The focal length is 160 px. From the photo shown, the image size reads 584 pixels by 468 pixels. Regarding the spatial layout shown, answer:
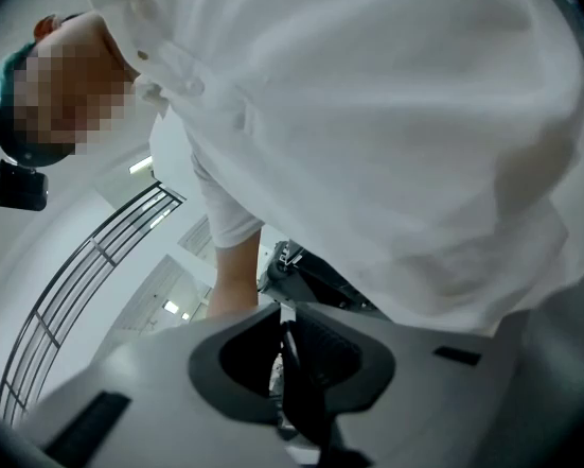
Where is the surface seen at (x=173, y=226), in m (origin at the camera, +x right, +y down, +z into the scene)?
(-1.849, -0.097, 2.148)

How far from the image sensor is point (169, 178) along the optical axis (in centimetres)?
233.2

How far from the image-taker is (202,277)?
2.04 m

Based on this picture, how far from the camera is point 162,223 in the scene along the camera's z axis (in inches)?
81.86

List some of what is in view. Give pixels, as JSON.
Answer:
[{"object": "thin dark calculator", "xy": [303, 404]}]

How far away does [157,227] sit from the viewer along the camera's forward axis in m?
2.01

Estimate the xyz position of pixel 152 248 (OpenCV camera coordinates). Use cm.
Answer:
(-198.3, 23.8, 183.6)

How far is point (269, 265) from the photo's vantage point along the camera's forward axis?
1.44 meters

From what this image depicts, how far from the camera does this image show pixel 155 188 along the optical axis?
2408mm

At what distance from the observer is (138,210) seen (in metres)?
2.09

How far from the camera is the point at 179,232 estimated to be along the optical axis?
2.16 meters
